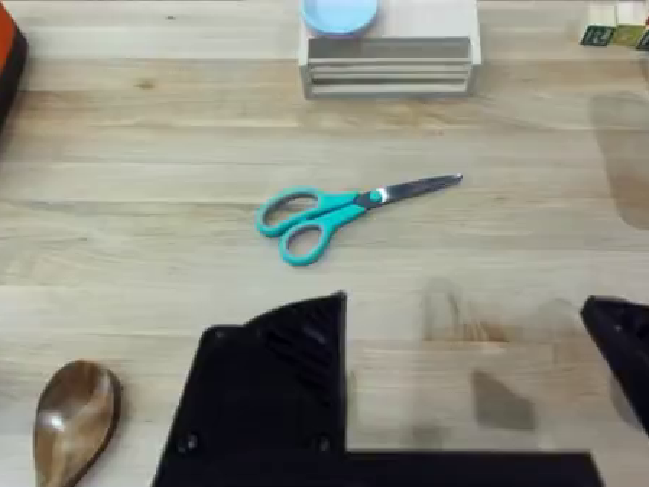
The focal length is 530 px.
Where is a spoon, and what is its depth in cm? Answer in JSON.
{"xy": [81, 396], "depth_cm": 45.4}
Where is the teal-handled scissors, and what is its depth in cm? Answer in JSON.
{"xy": [338, 208], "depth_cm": 52.1}
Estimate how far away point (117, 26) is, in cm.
62.3
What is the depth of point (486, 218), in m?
0.522
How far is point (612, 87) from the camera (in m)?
0.570
